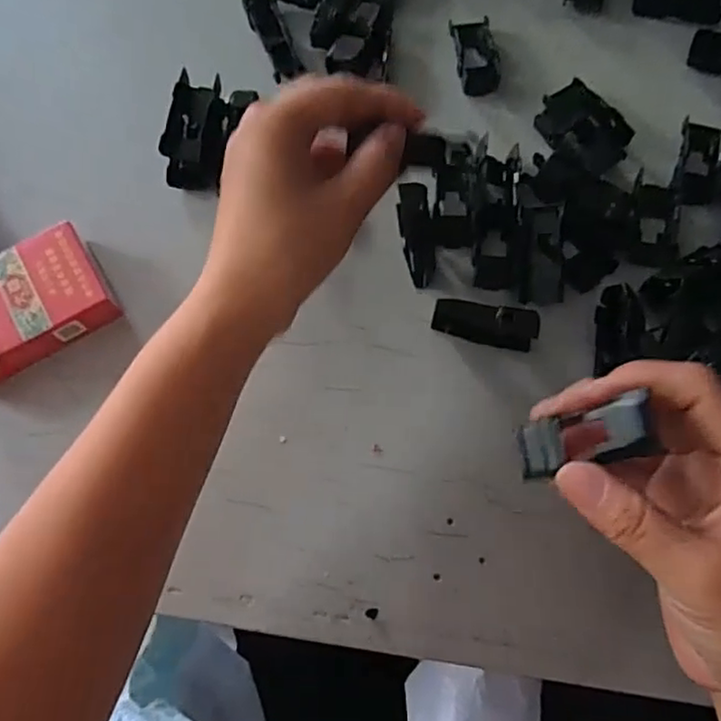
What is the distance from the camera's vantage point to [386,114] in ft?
0.90

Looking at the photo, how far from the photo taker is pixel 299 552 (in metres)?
0.31

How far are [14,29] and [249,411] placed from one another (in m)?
0.31

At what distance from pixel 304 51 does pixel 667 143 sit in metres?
0.23

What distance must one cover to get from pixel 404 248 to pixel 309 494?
143mm

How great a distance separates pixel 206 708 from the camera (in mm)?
489

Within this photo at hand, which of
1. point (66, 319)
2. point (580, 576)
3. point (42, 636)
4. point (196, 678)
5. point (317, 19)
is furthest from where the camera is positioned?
point (196, 678)

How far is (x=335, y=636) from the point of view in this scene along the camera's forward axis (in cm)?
29.7

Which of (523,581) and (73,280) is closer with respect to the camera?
(523,581)

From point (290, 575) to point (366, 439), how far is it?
0.07m

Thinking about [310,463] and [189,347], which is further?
[310,463]

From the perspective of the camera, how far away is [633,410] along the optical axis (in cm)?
21.8

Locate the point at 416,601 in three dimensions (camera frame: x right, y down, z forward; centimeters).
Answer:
(2.6, 11.4, 30.0)

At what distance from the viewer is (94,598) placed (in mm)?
218

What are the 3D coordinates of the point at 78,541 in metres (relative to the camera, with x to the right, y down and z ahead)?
(-0.097, 0.062, 0.217)

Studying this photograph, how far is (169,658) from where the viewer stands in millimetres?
439

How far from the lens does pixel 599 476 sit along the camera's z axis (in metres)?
0.22

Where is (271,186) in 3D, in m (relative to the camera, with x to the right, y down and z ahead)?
(-0.034, -0.066, 0.240)

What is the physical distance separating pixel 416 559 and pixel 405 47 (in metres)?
0.30

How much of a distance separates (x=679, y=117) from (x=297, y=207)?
10.33 inches

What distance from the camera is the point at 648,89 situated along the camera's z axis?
1.252ft

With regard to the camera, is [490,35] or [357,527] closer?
[357,527]

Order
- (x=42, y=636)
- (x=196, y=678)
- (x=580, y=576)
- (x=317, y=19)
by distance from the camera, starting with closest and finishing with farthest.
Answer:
(x=42, y=636), (x=580, y=576), (x=317, y=19), (x=196, y=678)
